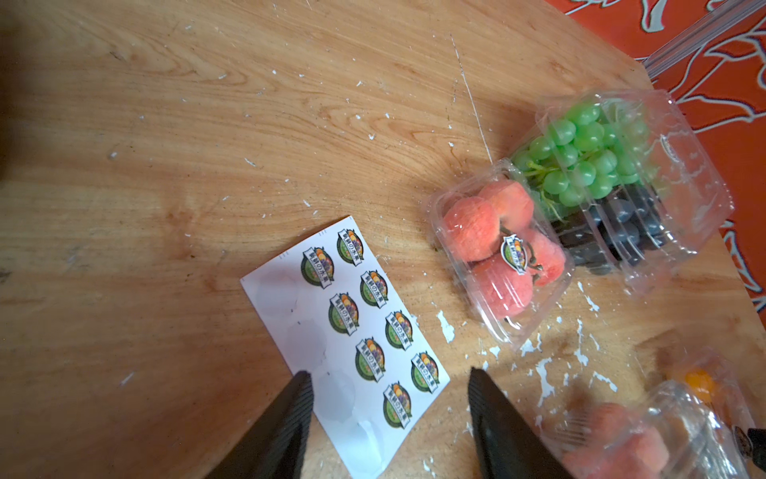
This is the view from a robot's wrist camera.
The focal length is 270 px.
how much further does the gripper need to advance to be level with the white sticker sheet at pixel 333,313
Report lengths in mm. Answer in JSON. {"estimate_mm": 56}
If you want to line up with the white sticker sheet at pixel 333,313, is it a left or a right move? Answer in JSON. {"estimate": "left"}
